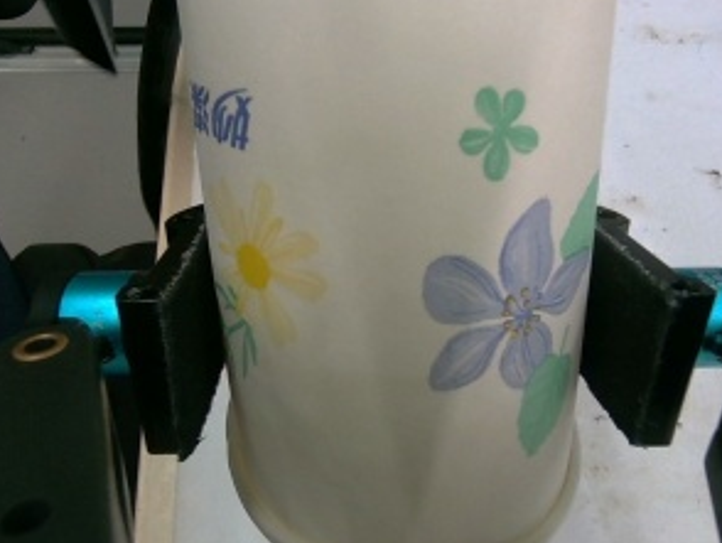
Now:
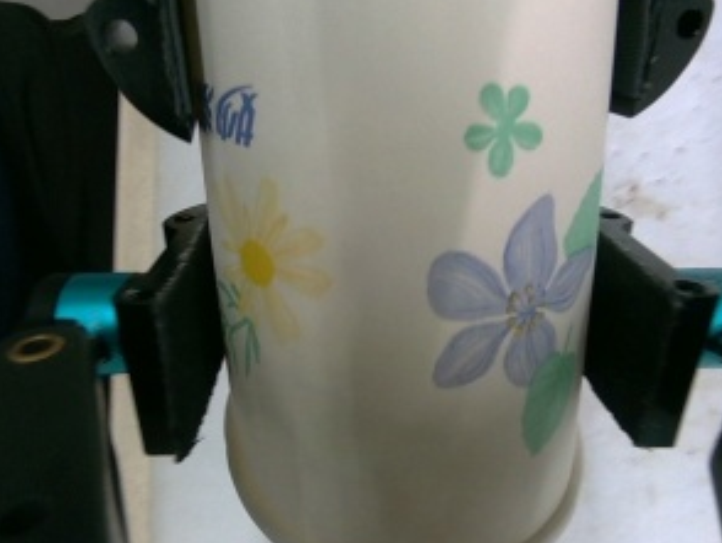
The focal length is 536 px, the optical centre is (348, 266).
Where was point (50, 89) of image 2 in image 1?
hidden
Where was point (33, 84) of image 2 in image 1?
hidden
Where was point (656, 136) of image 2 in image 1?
hidden
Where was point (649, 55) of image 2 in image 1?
moved
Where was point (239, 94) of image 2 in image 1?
moved
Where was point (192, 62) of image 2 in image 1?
moved
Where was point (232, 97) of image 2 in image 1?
moved
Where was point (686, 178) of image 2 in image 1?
hidden
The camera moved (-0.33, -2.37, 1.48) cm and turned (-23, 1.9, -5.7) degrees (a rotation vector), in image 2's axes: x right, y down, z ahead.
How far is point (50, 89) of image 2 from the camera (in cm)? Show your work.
Same point in image 1: hidden, so can't triangulate
Depth by eye ≈ 29.1 cm
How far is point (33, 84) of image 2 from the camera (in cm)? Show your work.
Same point in image 1: hidden, so can't triangulate
Depth by eye ≈ 28.9 cm
